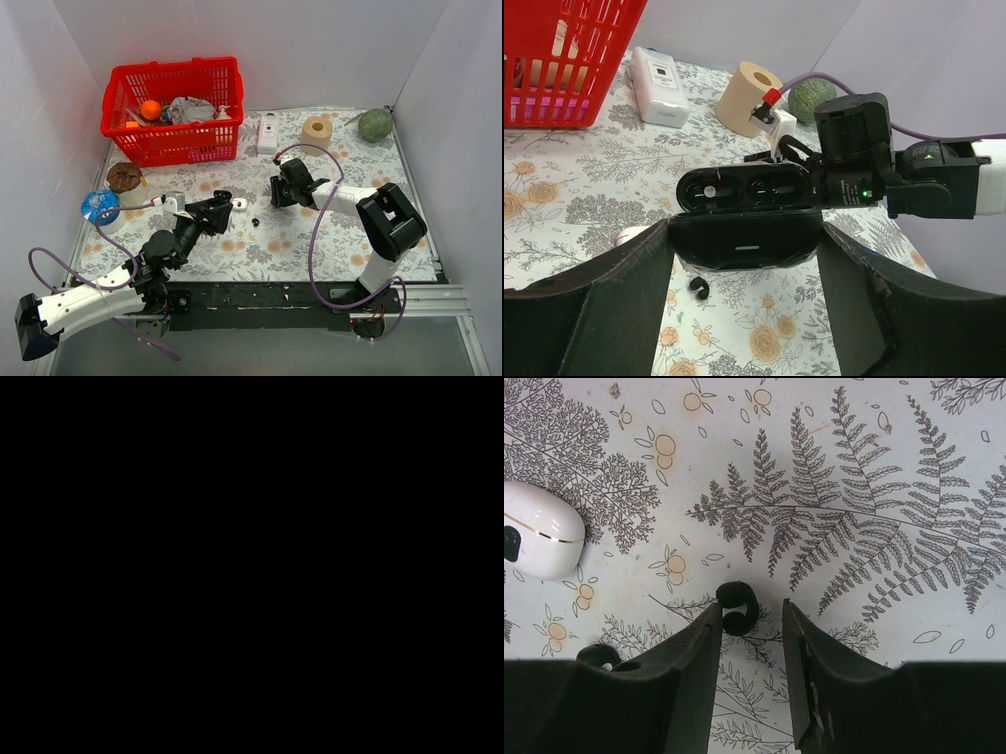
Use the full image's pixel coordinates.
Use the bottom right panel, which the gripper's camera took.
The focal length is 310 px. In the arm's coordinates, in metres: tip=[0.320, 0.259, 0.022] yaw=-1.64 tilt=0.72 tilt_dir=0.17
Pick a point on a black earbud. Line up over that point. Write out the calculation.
Black earbud: at (738, 593)
Spot straight below the gripper: (755, 605)
Error right in the image ≈ -0.008 m
Error up in the image ≈ 0.006 m
Image right, in the arm's axes = (cos(yaw), sin(yaw)) = (cos(-1.64), sin(-1.64)) = (-0.069, -0.998)
Image up, in the arm's axes = (-sin(yaw), cos(yaw)) = (0.998, -0.069)
Move = error right · image right + error up · image up = -0.008 · (-0.069, -0.998) + 0.006 · (0.998, -0.069) = (0.007, 0.008) m
New position = tip + move = (0.320, 0.259) + (0.007, 0.008) = (0.327, 0.267) m
Distance to move = √(0.007² + 0.008²) = 0.011 m
Already lined up (within 0.02 m)? 0.011 < 0.02, so yes
